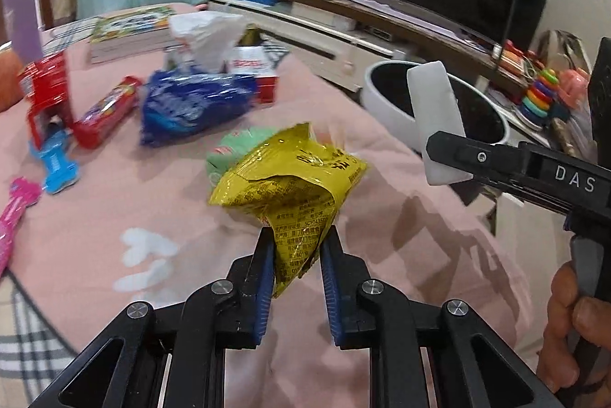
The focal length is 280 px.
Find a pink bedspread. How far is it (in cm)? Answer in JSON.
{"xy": [135, 192], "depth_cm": 18.1}
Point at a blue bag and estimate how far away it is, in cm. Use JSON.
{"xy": [192, 100], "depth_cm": 20.7}
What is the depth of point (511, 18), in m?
0.701
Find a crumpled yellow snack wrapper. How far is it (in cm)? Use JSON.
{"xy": [291, 178], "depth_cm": 9.6}
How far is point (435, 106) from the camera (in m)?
0.152
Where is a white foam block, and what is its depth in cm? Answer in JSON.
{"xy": [435, 118], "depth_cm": 15.1}
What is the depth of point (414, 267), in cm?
16.9
